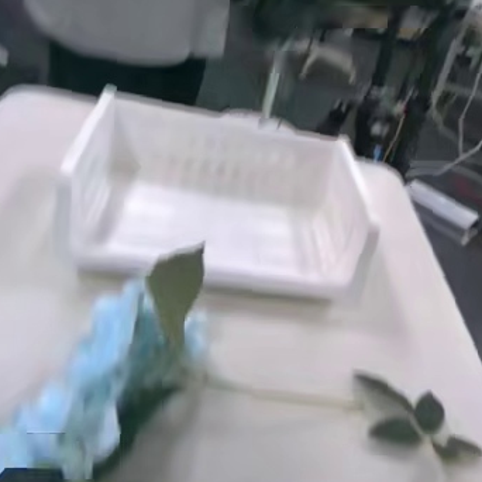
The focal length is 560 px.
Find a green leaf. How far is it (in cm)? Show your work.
Location: (429, 413)
Opposite edges: (417, 401), (442, 426)
Apparent size = √((442 - 417)² + (426 - 401)²) = 35 px
Real size ≈ 3.5 cm
Distance = focal length × real size / apparent size = 560 × 3.5 / 35 = 56.0 cm
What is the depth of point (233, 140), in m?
0.84
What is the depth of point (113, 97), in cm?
77.8
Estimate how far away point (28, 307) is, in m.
0.56
